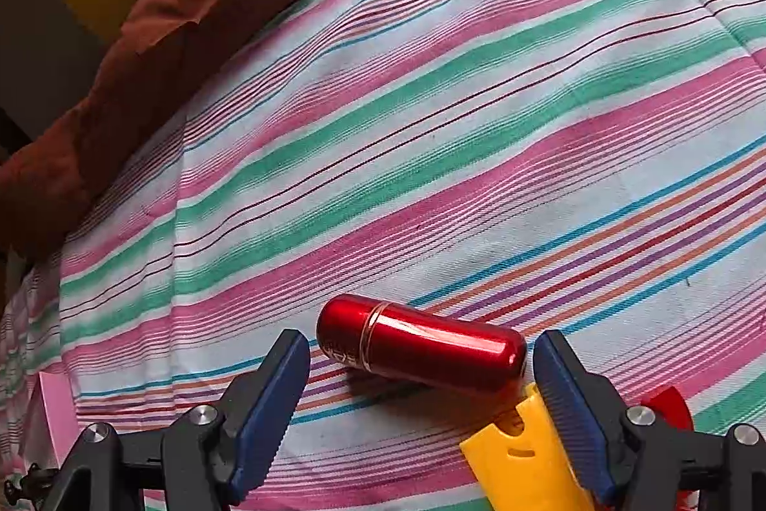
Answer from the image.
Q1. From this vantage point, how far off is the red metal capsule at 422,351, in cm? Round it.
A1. 12 cm

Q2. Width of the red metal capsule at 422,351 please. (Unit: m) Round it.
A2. 0.02 m

